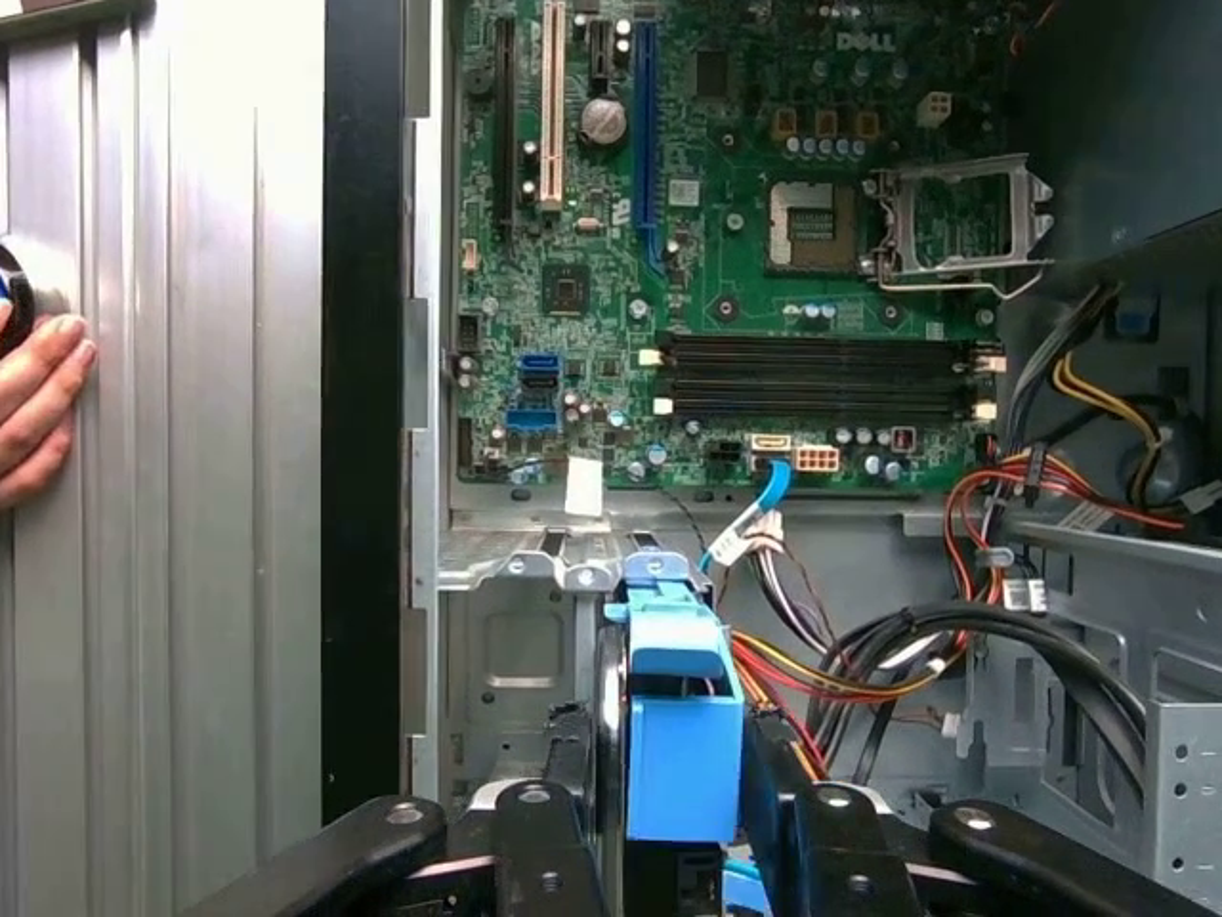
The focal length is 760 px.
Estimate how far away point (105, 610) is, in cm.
34.6
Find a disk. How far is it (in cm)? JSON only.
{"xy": [678, 726], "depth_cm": 13.5}
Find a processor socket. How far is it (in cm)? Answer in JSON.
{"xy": [820, 224], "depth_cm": 33.6}
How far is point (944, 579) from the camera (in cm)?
35.4
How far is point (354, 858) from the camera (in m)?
0.092
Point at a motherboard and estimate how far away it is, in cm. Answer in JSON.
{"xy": [764, 251], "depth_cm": 33.6}
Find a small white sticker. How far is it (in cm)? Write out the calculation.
Position in the image: (583, 488)
Edges: (583, 457), (583, 514)
Size in pixels = 514 − 457 = 57 px
Actual size ≈ 2.2 cm
Depth = focal length × actual size / size in pixels = 760 × 2.2 / 57 = 29.3 cm
